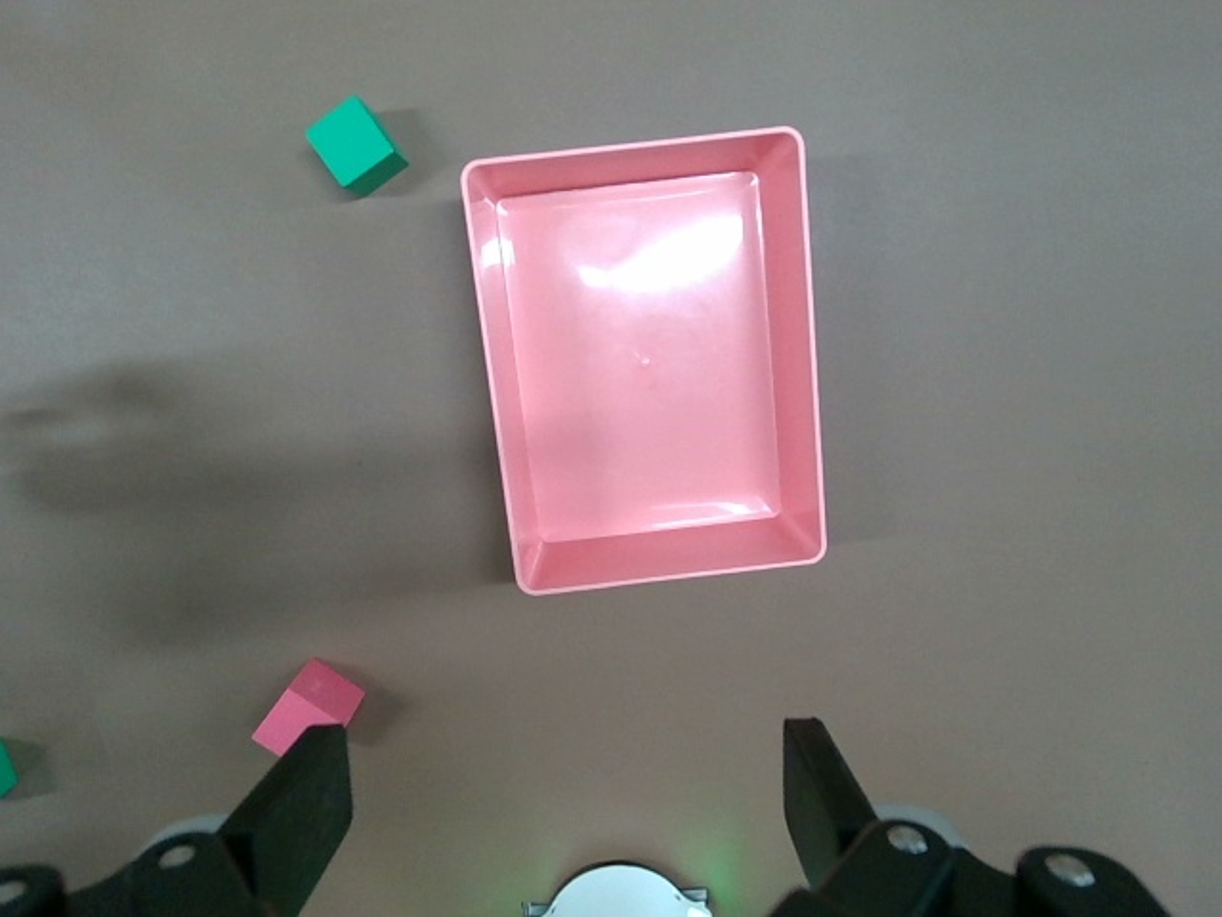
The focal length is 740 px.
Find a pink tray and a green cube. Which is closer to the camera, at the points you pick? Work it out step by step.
Pink tray: pixel (642, 268), depth ≈ 62.0 cm
Green cube: pixel (350, 138), depth ≈ 55.0 cm
Compare the depths: 55.0 < 62.0
Closer: green cube
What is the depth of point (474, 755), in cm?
71.1
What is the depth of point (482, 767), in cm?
71.3
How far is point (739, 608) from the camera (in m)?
0.686
